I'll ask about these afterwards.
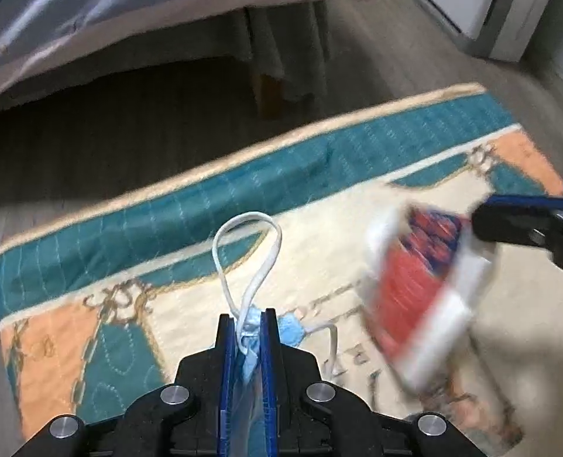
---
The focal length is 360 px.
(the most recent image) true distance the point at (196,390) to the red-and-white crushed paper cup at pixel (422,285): 5.2 inches
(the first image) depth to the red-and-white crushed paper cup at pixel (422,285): 6.7 inches
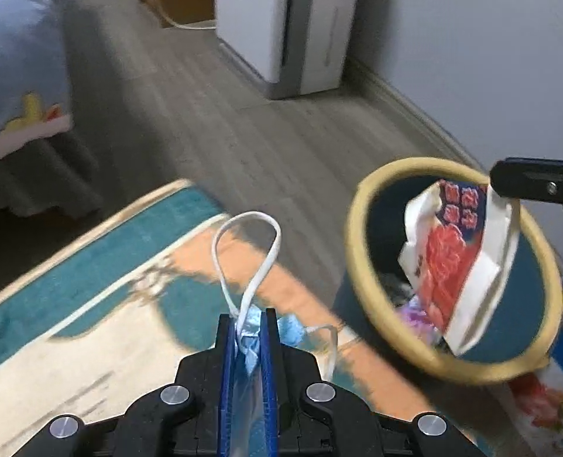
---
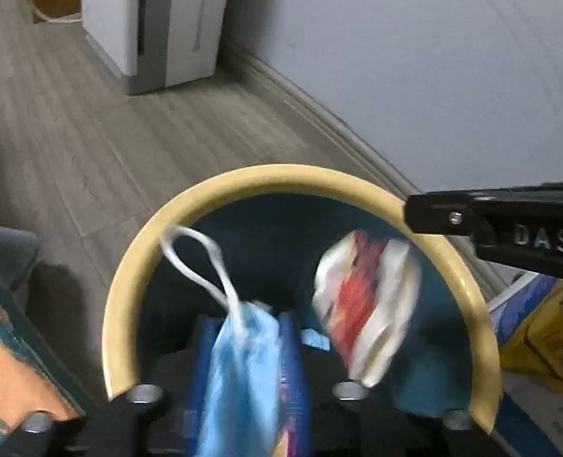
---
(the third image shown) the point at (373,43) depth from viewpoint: 21.4 inches
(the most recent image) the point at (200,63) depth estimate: 29.8 inches
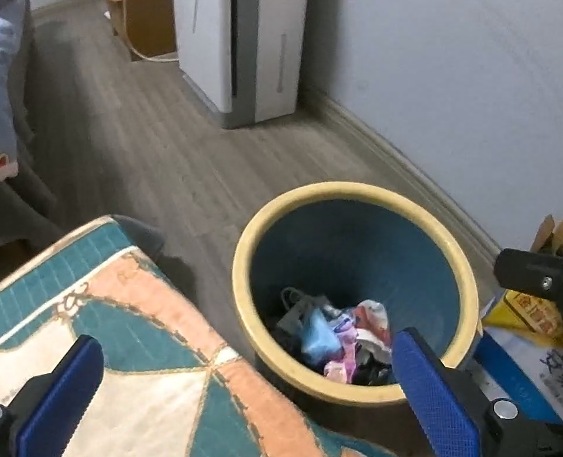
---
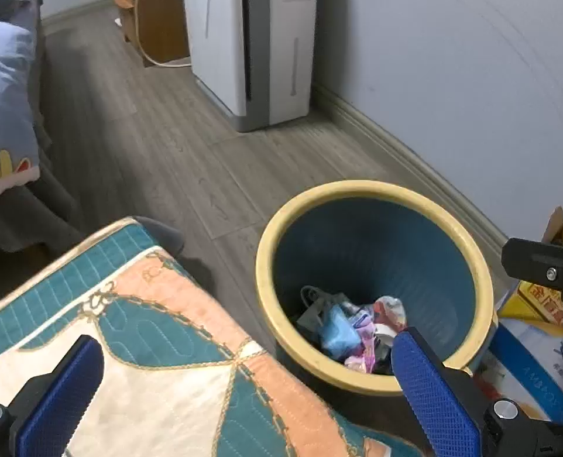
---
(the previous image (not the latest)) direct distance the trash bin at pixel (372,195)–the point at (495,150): 13.7 inches
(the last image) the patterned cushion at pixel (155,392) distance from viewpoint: 11.3 inches
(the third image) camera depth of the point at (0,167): 19.8 inches
